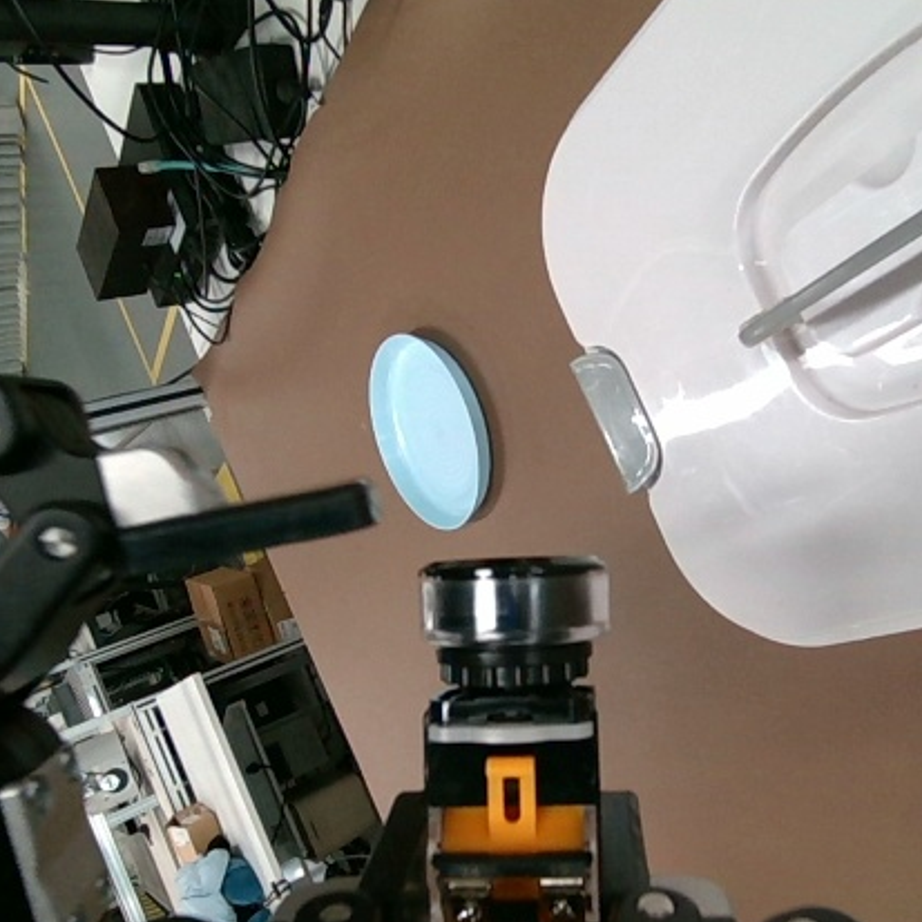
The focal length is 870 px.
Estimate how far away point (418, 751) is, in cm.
110.3
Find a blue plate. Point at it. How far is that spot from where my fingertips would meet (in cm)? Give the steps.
Where the fingertips would meet: pixel (515, 838), depth ≈ 16.4 cm
Blue plate: pixel (429, 429), depth ≈ 80.5 cm
Forward = object depth − fingertip depth = 80.5 − 16.4 = 64.1 cm
Right of the fingertips ≈ -12.2 cm
Down from the fingertips ≈ -14.7 cm
Straight-line distance = √(forward² + right² + down²) = √(64.1² + (-12.2)² + (-14.7)²) = 66.9 cm
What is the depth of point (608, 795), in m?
0.154
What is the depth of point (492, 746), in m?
0.130
